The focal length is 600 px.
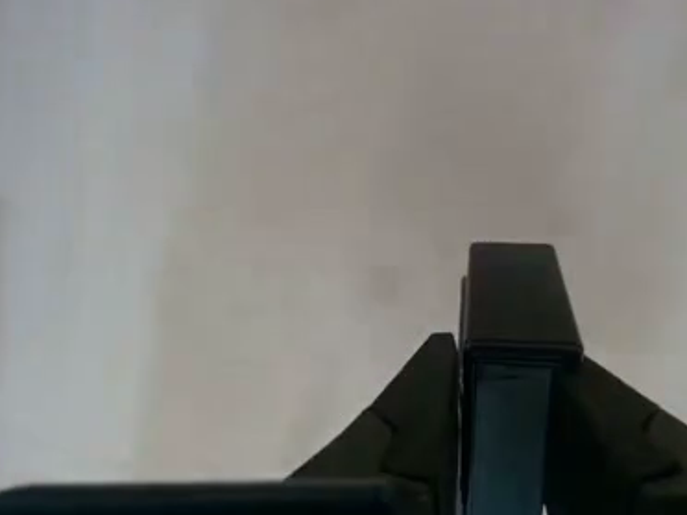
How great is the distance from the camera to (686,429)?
6.5 centimetres

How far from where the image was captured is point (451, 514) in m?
0.070

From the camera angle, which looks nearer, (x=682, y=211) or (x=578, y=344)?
(x=578, y=344)

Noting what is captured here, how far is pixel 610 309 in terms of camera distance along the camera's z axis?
0.158m

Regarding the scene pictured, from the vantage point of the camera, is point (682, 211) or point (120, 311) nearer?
point (682, 211)

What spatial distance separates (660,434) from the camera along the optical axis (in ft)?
0.208

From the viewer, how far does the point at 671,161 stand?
5.61 inches

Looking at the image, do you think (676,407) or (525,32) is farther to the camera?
(676,407)

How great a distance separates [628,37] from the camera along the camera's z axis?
0.436ft

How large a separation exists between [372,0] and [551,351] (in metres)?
0.094

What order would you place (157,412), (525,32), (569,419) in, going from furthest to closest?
(157,412) → (525,32) → (569,419)

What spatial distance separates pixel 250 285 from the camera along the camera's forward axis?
0.535 feet

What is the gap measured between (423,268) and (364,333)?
25 mm

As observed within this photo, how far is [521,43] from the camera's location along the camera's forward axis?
0.445ft

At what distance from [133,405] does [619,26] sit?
16.3 centimetres

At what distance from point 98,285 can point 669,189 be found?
0.496ft

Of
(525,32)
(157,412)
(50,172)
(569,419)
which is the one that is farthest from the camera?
(157,412)

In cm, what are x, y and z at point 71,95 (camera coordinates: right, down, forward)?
(-6.2, -3.8, 14.9)

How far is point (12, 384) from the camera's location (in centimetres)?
17.9

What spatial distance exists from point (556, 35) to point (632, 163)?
3.8cm

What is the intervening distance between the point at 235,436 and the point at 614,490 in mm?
138

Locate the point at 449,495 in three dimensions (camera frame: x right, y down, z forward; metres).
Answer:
(0.012, 0.027, 0.067)

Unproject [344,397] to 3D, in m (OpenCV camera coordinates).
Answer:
(0.001, 0.040, 0.174)
